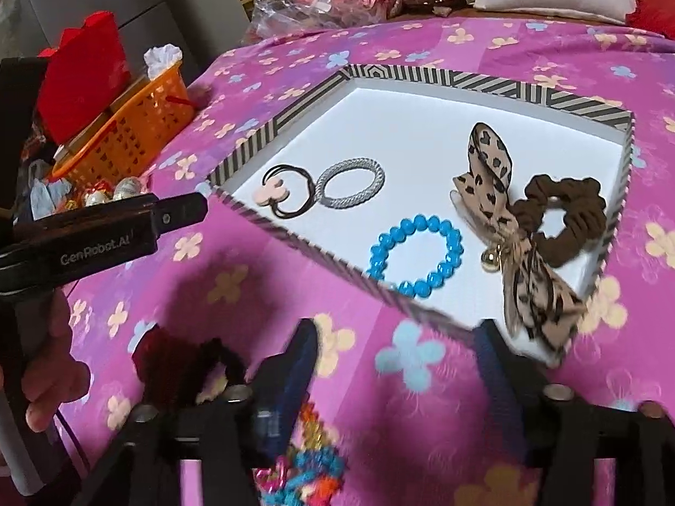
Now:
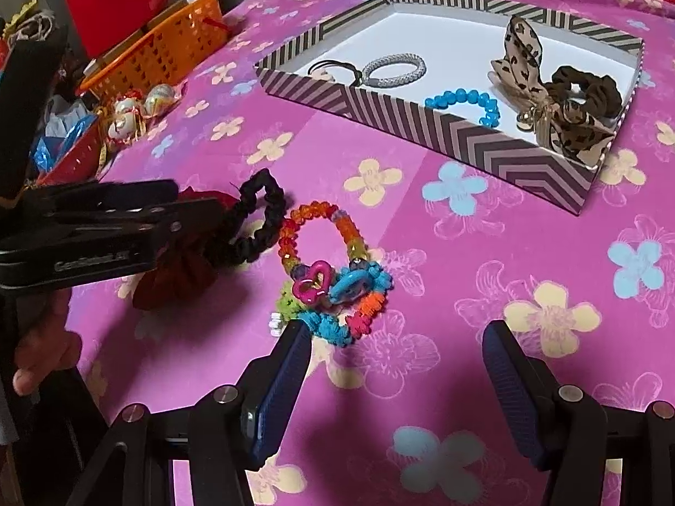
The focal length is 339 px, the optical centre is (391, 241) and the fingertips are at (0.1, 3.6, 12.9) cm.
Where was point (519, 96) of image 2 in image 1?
[485, 226]
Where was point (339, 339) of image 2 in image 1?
out of view
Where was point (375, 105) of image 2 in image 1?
[322, 258]
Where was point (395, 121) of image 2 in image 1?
[345, 275]
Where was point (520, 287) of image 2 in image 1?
[471, 471]
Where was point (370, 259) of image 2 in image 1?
[324, 443]
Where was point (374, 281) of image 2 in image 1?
[329, 468]
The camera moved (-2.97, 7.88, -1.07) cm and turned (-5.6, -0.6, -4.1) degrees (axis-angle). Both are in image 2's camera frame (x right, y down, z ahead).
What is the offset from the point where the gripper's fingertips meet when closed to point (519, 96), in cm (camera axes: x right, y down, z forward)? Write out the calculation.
In image 1: (485, 226)
Lens distortion: too large to triangulate
Estimated depth ≈ 21.2 cm
Right of the camera ≈ 9.1 cm
Down from the camera ≈ -10.3 cm
Offset = (right, down, depth) - fingertips = (9.1, -10.3, 21.2) - (0.1, 3.6, 12.9) = (9.0, -13.9, 8.3) cm
Would the fingertips close on that exact spot? no
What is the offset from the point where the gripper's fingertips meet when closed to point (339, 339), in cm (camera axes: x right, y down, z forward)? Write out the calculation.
In image 1: out of view, so can't triangulate
Estimated depth ≈ 15.2 cm
Right of the camera ≈ -2.4 cm
Down from the camera ≈ 4.6 cm
Offset = (right, down, depth) - fingertips = (-2.4, 4.6, 15.2) - (0.1, 3.6, 12.9) = (-2.5, 1.0, 2.3) cm
Would the fingertips close on that exact spot? no
